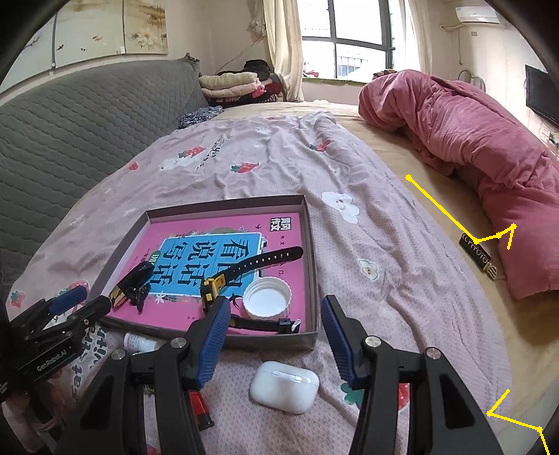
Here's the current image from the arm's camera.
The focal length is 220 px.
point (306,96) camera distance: 224.6 cm.
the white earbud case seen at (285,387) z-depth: 15.4 cm.
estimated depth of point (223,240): 30.9 cm.
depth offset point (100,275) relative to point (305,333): 7.4 cm.
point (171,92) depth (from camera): 102.4 cm.
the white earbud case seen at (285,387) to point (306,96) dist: 292.4 cm.
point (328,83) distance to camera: 211.4 cm.
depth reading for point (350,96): 217.4 cm.
